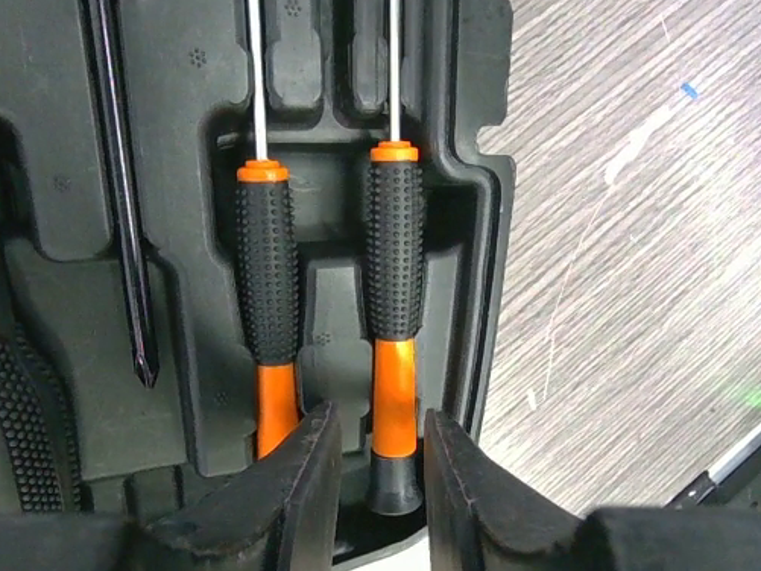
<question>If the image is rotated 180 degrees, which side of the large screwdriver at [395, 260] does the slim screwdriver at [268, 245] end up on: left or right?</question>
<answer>Right</answer>
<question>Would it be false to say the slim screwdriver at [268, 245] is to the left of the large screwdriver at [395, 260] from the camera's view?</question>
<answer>No</answer>
